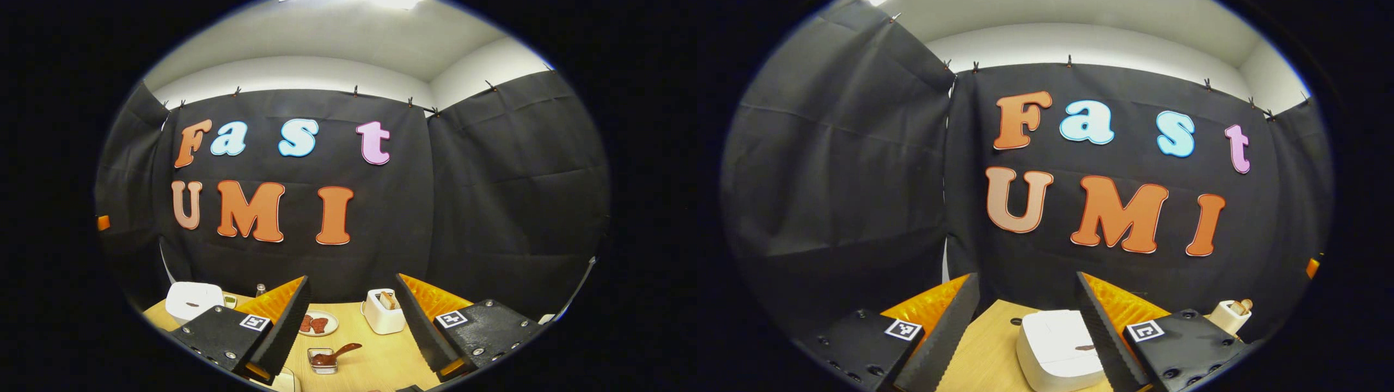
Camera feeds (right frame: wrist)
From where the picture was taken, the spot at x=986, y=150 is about 96 cm away.
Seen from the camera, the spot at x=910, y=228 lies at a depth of 72 cm.
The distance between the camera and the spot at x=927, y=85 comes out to 77 cm.
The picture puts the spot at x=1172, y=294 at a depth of 70 cm.
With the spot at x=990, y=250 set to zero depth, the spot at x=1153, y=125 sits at -24 cm.
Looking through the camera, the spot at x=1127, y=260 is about 77 cm away.
